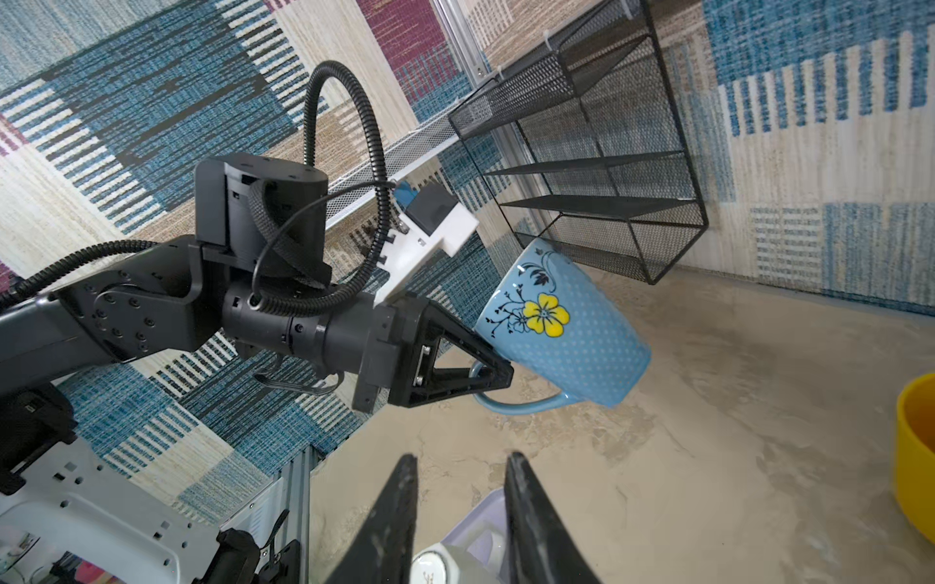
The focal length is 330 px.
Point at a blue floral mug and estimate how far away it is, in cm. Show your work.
Position in the image: (550, 321)
Endpoints: (487, 303), (619, 402)
Apparent span = √((619 - 487)² + (402 - 303)²) = 165 px
Real span ≈ 11.2 cm
Depth = focal length · real span / apparent span = 330 · 11.2 / 165 = 22.4 cm
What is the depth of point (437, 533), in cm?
42.7
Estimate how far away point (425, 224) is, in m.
0.234
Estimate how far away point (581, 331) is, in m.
0.215
